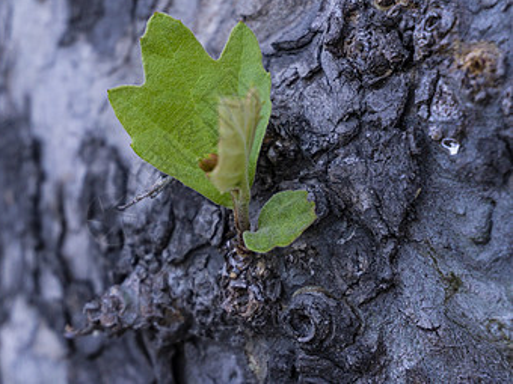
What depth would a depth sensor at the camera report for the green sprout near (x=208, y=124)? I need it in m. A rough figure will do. 0.21 m
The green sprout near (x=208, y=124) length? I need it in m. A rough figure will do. 0.07 m
